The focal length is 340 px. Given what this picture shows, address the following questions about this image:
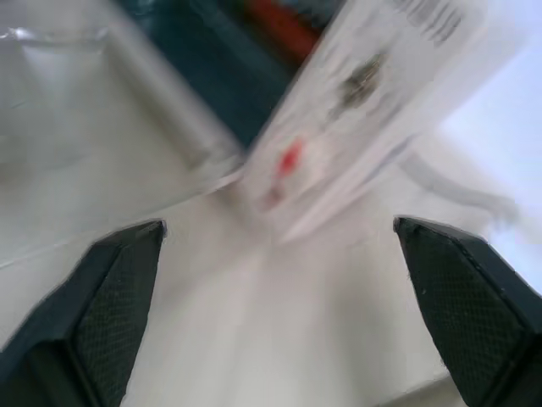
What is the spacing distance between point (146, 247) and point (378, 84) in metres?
0.131

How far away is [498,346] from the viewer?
6.1cm

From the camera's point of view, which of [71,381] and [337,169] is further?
[337,169]

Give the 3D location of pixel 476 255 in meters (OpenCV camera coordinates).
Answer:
(0.045, 0.011, 0.070)

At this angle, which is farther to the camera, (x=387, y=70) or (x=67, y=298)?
(x=387, y=70)

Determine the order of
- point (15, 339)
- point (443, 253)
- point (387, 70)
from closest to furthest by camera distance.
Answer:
1. point (15, 339)
2. point (443, 253)
3. point (387, 70)

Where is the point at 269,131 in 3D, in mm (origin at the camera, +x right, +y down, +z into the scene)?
(2, -45, 214)

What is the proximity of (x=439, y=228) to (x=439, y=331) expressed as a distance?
0.082ft

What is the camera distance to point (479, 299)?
0.214 ft

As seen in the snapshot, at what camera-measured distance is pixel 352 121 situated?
0.577 ft

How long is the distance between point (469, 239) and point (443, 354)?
0.027 meters

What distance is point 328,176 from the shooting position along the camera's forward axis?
19.4 cm

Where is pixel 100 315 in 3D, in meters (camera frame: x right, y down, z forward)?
(-0.031, 0.021, 0.063)

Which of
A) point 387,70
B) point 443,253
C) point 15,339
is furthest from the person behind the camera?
point 387,70

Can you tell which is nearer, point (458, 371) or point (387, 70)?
point (458, 371)

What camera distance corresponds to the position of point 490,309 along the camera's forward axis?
0.205ft

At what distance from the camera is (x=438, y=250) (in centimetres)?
8.0

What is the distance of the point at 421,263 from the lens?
8.9 cm

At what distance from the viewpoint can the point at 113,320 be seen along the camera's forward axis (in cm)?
6.7

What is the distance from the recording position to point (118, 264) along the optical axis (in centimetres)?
7.0

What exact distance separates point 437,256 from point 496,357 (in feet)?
0.082

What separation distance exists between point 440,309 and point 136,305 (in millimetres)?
72
